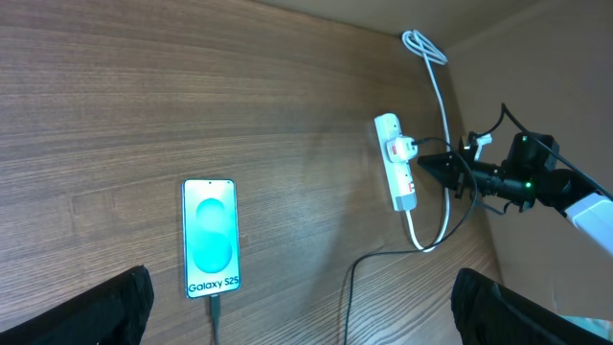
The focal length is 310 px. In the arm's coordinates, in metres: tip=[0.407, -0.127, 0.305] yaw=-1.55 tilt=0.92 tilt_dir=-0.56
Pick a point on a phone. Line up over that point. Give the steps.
Phone: at (212, 253)
Going straight down, the gripper lands at: (136, 263)
Error right in the image ≈ 0.084 m
Error up in the image ≈ 0.013 m
Image right, in the arm's axes = (cos(yaw), sin(yaw)) = (cos(-1.55), sin(-1.55)) = (0.021, -1.000)
Image up, in the arm's axes = (-sin(yaw), cos(yaw)) = (1.000, 0.021)
Move = error right * image right + error up * image up = 0.084 * (0.021, -1.000) + 0.013 * (1.000, 0.021) = (0.015, -0.084) m
Goal = tip + move = (0.407, -0.127) + (0.015, -0.084) = (0.422, -0.211) m
Length of the move = sqrt(0.015^2 + (-0.084)^2) = 0.085 m
Lined up before moving (within 0.02 m)? 0.085 >= 0.02, so no
